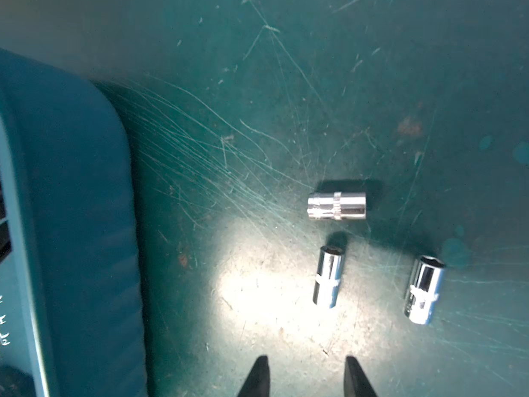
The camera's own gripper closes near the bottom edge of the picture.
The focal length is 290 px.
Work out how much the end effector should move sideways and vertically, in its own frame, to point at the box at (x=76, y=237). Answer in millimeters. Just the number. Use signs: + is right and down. -94, -28
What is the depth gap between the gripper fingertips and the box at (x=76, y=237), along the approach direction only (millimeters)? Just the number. 41
